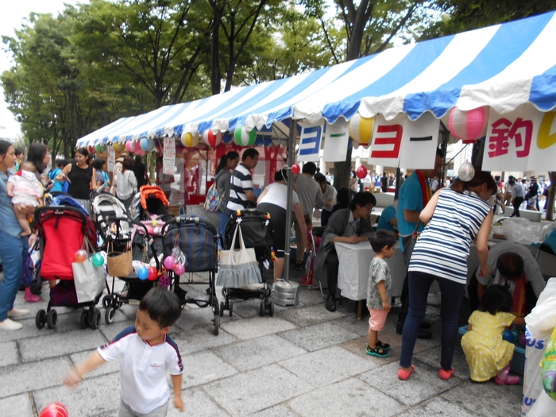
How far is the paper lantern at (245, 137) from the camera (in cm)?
568.2
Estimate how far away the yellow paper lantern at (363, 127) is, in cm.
415.6
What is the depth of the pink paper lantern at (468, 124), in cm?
342.6
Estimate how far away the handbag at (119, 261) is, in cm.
421.5
